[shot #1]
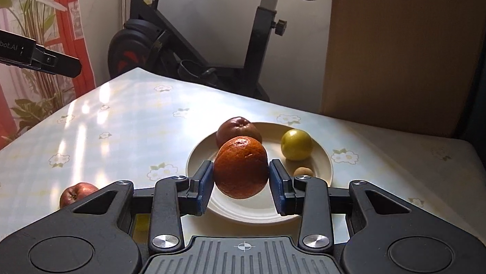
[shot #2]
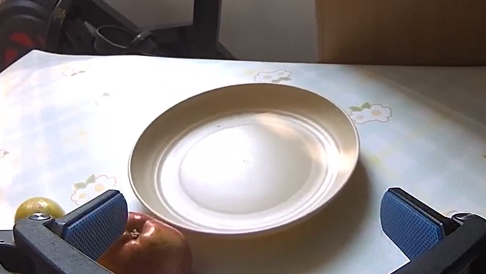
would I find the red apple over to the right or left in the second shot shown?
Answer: left
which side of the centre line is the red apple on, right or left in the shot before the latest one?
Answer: left
